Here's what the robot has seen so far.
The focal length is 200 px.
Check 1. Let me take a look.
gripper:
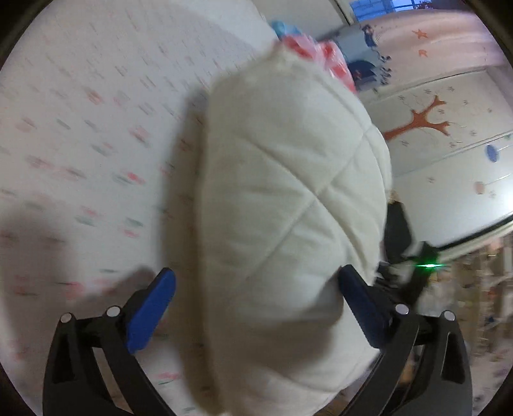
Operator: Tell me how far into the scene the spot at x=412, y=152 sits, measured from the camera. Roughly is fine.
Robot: 1.06 m
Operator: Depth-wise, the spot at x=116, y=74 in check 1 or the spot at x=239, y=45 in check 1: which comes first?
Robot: the spot at x=116, y=74 in check 1
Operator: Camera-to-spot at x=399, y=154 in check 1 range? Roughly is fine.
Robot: 1.13 m
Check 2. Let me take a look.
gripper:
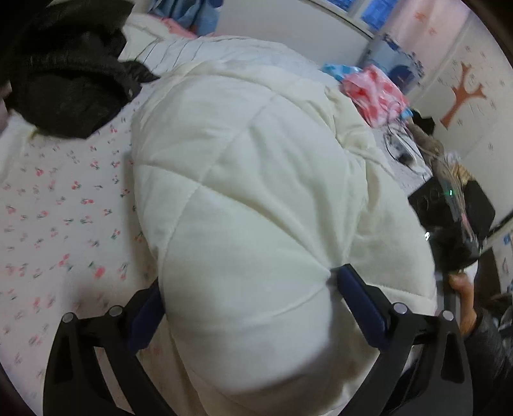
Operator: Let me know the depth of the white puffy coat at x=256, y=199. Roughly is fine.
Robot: 0.11 m
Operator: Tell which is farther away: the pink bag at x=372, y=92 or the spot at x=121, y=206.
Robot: the pink bag at x=372, y=92
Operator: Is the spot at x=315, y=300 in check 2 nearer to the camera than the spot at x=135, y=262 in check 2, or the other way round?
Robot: the spot at x=315, y=300 in check 2
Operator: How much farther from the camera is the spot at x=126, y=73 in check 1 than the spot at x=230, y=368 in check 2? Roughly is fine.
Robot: 0.04 m
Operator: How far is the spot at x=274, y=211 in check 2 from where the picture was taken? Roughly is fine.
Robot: 0.11 m
